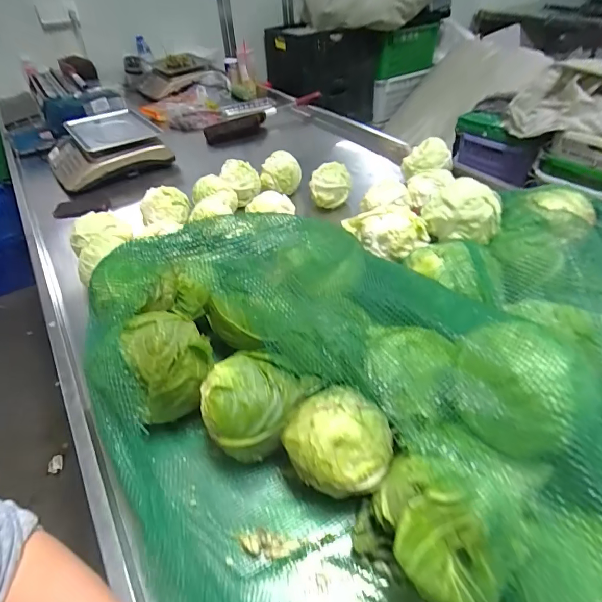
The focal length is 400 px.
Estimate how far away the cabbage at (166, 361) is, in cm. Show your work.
Edge pixels: (165, 311), (165, 424)
Actual span ≈ 16.2 cm
Span in pixels = 424 − 311 = 113 px
Distance from the camera = focal length × actual span / span in pixels = 400 × 16.2 / 113 = 57.3 cm
